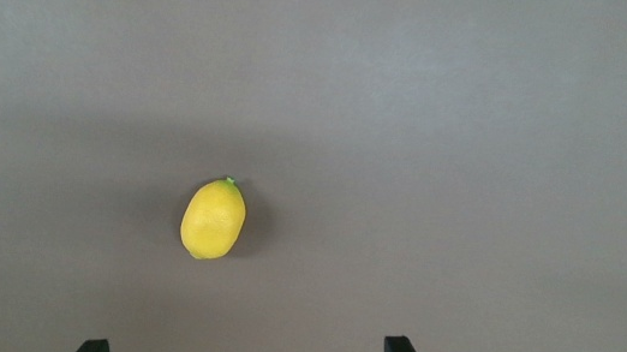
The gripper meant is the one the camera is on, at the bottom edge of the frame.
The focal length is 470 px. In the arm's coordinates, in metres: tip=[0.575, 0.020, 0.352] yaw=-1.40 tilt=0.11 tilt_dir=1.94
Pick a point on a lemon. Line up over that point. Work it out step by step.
Lemon: pixel (213, 220)
Going straight down, the gripper lands at: (302, 183)
Error right in the image ≈ -0.087 m
Error up in the image ≈ -0.029 m
Image right, in the arm's axes = (cos(yaw), sin(yaw)) = (cos(-1.40), sin(-1.40)) = (0.170, -0.985)
Image up, in the arm's axes = (-sin(yaw), cos(yaw)) = (0.985, 0.170)
Move = error right * image right + error up * image up = -0.087 * (0.170, -0.985) + (-0.029) * (0.985, 0.170) = (-0.043, 0.081) m
New position = tip + move = (0.575, 0.020) + (-0.043, 0.081) = (0.532, 0.101) m
Length of the move = sqrt((-0.043)^2 + 0.081^2) = 0.092 m
Already lined up (within 0.02 m)? 0.092 >= 0.02, so no
